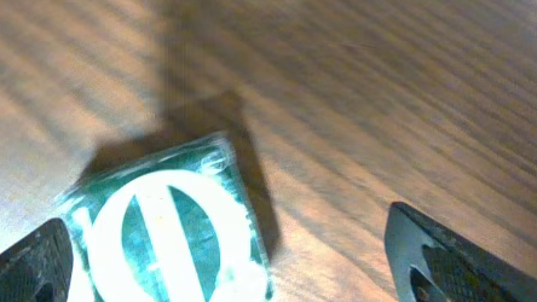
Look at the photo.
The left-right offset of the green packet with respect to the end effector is 1.9 cm left.
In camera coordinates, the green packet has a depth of 13.4 cm.
